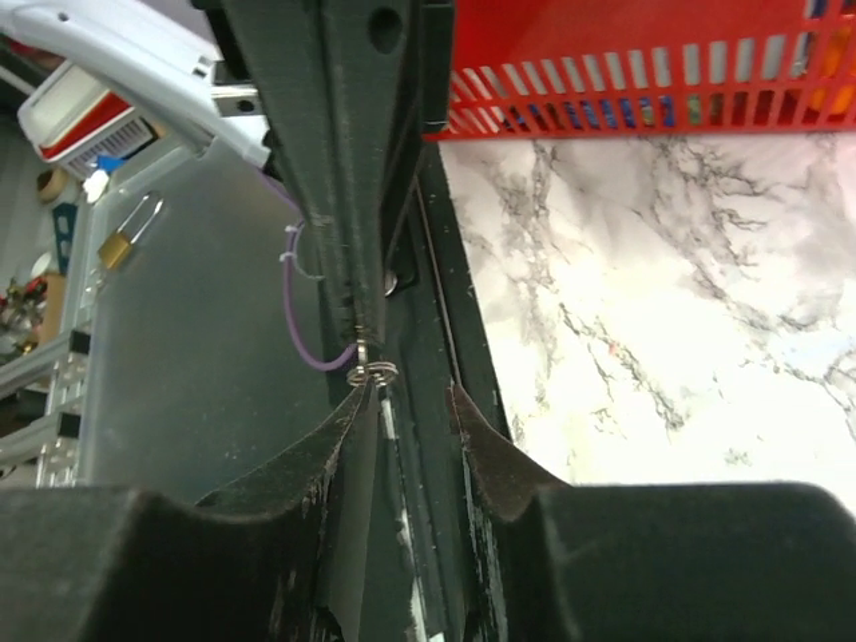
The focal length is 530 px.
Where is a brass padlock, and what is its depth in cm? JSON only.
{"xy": [117, 245], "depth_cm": 73.8}
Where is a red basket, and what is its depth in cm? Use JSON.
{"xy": [642, 80], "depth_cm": 35.9}
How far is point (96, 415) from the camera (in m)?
0.652
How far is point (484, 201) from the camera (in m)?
0.483
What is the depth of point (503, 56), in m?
0.369
